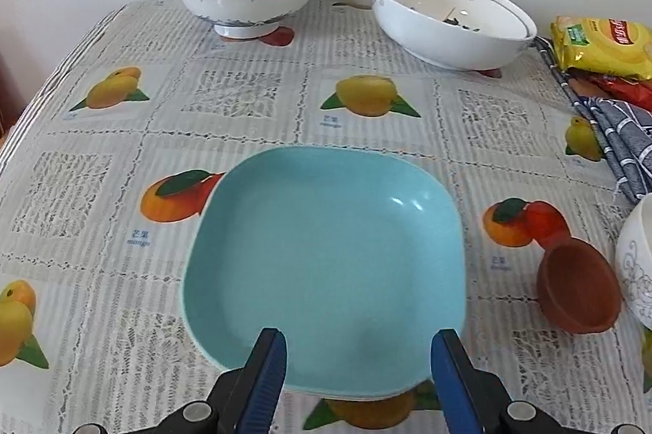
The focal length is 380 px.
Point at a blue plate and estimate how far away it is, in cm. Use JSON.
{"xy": [338, 248], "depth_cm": 23.2}
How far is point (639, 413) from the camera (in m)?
0.21
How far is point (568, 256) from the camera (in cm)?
24.4
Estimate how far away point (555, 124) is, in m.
0.36
